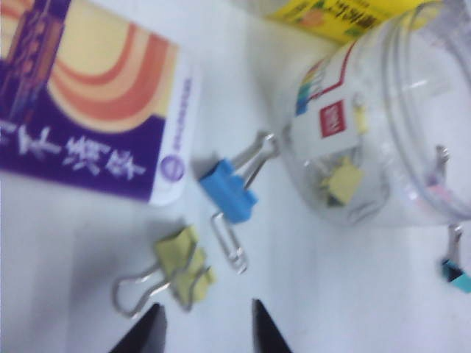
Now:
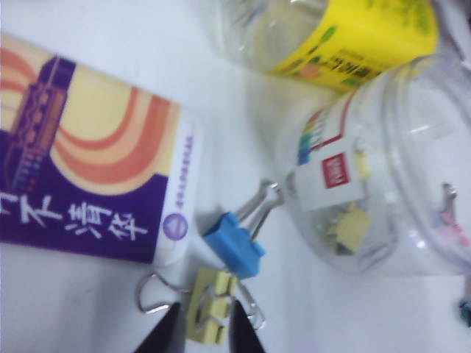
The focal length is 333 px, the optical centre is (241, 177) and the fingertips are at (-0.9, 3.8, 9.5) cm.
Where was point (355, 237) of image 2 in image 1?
[347, 189]
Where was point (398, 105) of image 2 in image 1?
[399, 57]
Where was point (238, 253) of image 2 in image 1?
[232, 199]
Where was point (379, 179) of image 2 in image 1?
[375, 132]
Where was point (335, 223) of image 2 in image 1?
[329, 176]
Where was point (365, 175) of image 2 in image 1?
[362, 129]
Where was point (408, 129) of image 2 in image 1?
[408, 83]
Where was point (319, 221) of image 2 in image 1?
[313, 172]
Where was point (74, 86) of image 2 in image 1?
[71, 16]
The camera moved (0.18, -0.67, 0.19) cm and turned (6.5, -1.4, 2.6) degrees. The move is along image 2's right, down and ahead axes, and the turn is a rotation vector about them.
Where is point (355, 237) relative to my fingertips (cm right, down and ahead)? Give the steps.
Match in image 1: (347, 189)
Lens distortion: small
With the camera's turn undone = (347, 189) rotated by (-6.5, 1.4, -2.6) degrees = (358, 222)
Shift in y = 222 - 237 = -15 px
Pixels from centre = 222 - 177 = 45 px
Depth = (focal length × move down - pixels from centre × move ahead) / shift = (333 × (-0.67) - 45 × 0.19) / (-15) = (-223.11 - 8.55) / (-15) = -231.66 / (-15) = 15.4 cm
Right of the camera = (x - centre x) × depth / focal length = (355 - 241) × 15.4 / 333 = 5.3 cm
Down from the camera = (y - centre y) × depth / focal length = (237 - 177) × 15.4 / 333 = 2.8 cm
Offset = (right, down, depth) - fingertips = (5.3, 2.8, 15.4) - (-0.9, 3.8, 9.5) = (6.2, -1.0, 5.9) cm
Between the fingers? no
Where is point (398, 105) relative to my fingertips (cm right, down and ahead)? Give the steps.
Match in image 1: (399, 57)
Lens distortion: small
With the camera's turn undone = (399, 57) rotated by (-6.5, 1.4, -2.6) degrees = (399, 90)
Shift in y = 90 - 105 = -15 px
Pixels from centre = 90 - 177 = -87 px
Depth = (focal length × move down - pixels from centre × move ahead) / shift = (333 × (-0.67) - (-87) × 0.19) / (-15) = (-223.11 - (-16.53)) / (-15) = -206.58 / (-15) = 13.8 cm
Right of the camera = (x - centre x) × depth / focal length = (398 - 241) × 13.8 / 333 = 6.5 cm
Down from the camera = (y - centre y) × depth / focal length = (105 - 177) × 13.8 / 333 = -3.0 cm
Offset = (right, down, depth) - fingertips = (6.5, -3.0, 13.8) - (-0.9, 3.8, 9.5) = (7.4, -6.8, 4.3) cm
Between the fingers? no
